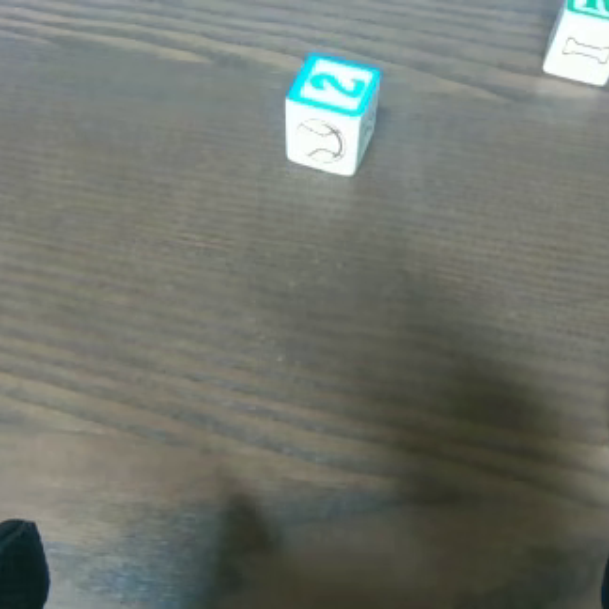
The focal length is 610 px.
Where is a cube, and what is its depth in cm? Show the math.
Location: (335, 91)
Endpoints: (316, 169), (343, 61)
Span in the image = √((343 − 316)² + (169 − 61)²) = 111 px
Actual span ≈ 4.1 cm
Distance from the camera = focal length × actual span ÷ span in the image = 610 × 4.1 ÷ 111 = 22.5 cm
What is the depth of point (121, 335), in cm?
20.8
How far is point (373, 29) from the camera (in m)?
0.29
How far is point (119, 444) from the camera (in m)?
0.19
